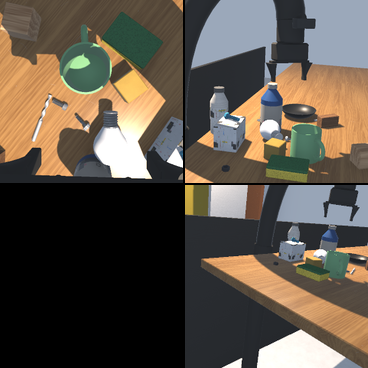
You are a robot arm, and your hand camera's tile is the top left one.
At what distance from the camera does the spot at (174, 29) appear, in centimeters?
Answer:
31.5
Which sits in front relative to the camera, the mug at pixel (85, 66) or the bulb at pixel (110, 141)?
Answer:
bulb
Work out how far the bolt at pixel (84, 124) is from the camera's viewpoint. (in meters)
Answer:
0.315
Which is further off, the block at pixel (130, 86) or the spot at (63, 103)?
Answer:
spot at (63, 103)
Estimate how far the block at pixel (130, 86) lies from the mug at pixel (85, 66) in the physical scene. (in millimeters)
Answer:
93
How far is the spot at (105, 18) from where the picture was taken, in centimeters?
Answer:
31.8
